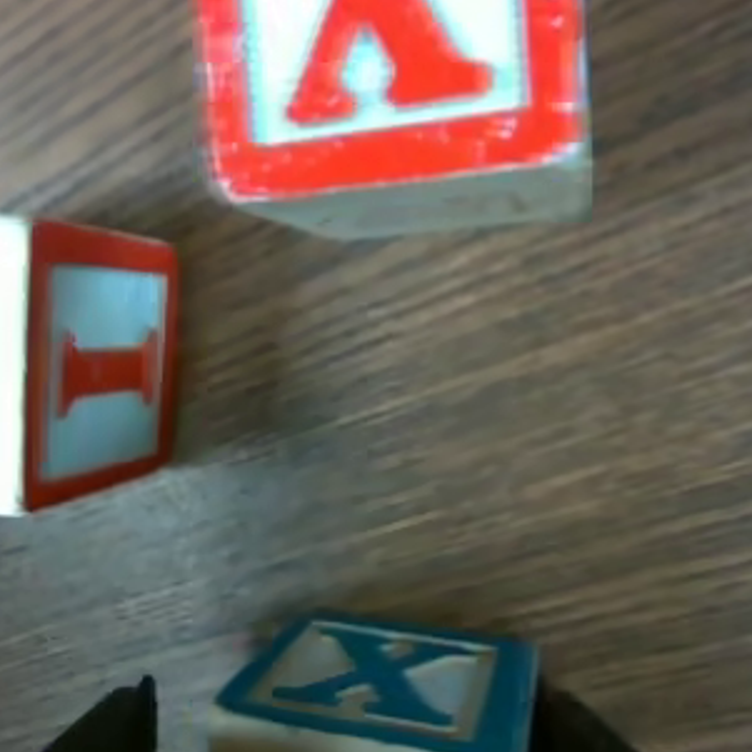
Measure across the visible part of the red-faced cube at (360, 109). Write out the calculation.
Actual span ≈ 3.1 cm
Opposite edges: (206, 109), (585, 109)
Apparent span = 585 - 206 = 379 px
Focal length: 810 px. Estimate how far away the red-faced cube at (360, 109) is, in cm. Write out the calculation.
Depth = focal length × actual span / apparent span = 810 × 3.1 / 379 = 6.6 cm
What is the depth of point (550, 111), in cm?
6.0
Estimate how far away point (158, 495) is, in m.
0.109
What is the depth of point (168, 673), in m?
0.112
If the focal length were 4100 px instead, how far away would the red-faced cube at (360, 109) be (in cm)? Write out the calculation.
Depth = focal length × actual span / apparent span = 4100 × 3.1 / 379 = 33.5 cm
